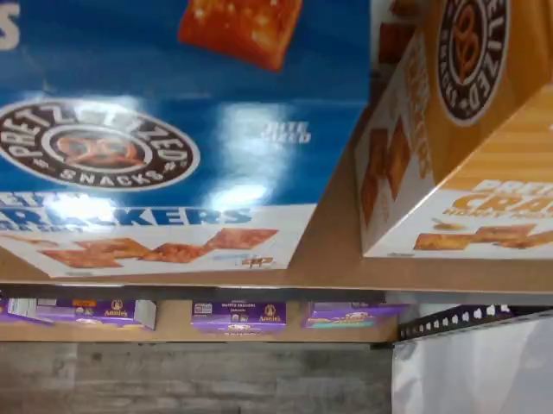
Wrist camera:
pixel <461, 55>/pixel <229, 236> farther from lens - pixel <229, 236>
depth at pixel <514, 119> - 147 mm
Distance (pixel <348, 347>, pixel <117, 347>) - 446 mm
